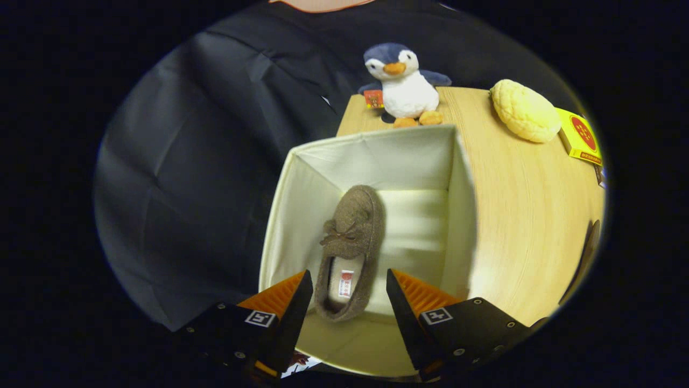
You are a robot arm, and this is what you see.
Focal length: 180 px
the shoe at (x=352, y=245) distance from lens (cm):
21.8
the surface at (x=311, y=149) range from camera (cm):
19.1
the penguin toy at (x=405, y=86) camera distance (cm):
25.4
